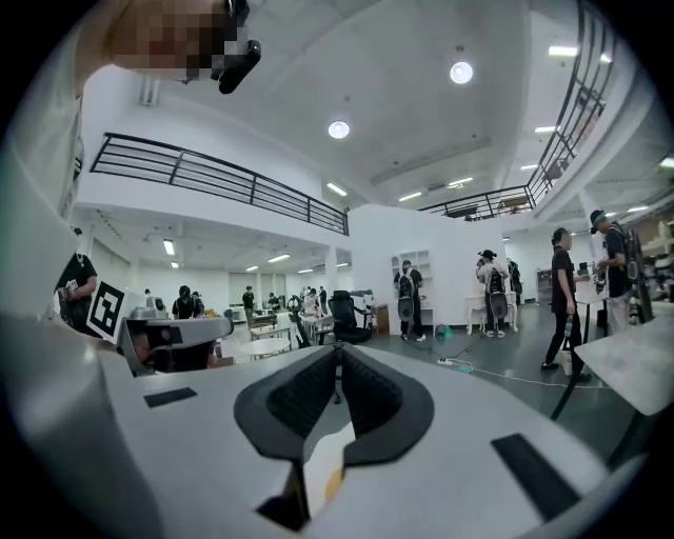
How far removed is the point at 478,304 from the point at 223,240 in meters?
5.78

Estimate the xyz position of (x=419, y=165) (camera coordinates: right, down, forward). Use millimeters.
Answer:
(3253, -4164, 5418)

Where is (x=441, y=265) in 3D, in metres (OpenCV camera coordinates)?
(2.293, -0.049, 3.216)

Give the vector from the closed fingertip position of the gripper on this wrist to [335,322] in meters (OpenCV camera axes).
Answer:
(-0.065, 0.877, 2.509)

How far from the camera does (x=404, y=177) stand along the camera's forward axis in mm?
6326

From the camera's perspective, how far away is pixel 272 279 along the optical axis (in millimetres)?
7543

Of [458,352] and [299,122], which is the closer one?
[458,352]

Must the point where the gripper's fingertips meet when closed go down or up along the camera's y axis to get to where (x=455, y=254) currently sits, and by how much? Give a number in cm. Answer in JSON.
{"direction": "up", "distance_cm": 36.0}

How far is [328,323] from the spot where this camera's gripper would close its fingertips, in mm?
3894

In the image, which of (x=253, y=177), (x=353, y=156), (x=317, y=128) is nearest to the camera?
(x=253, y=177)

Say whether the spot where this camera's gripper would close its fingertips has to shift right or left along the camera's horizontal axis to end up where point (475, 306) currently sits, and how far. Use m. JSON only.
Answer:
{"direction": "right", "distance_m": 2.654}

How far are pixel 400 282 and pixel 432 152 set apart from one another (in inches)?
222.46

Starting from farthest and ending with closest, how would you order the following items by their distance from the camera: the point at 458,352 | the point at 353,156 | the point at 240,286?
the point at 240,286
the point at 353,156
the point at 458,352

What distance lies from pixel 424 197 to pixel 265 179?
24.807 feet

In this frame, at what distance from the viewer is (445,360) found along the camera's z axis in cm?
182.1

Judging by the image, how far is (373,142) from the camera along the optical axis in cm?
467.1

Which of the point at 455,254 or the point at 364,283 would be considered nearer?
the point at 455,254

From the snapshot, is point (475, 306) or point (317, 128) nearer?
point (475, 306)

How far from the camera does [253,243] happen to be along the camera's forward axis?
3.80 metres

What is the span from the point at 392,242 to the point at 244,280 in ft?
22.29

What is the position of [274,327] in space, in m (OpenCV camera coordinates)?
(-1.279, 1.176, 2.879)

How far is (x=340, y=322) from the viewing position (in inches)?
103.97

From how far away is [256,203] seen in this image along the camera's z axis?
302.4 cm

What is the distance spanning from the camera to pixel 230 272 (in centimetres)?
657.1

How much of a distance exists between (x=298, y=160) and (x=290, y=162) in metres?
0.30

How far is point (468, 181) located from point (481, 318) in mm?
6712

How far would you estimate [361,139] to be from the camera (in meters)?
4.54
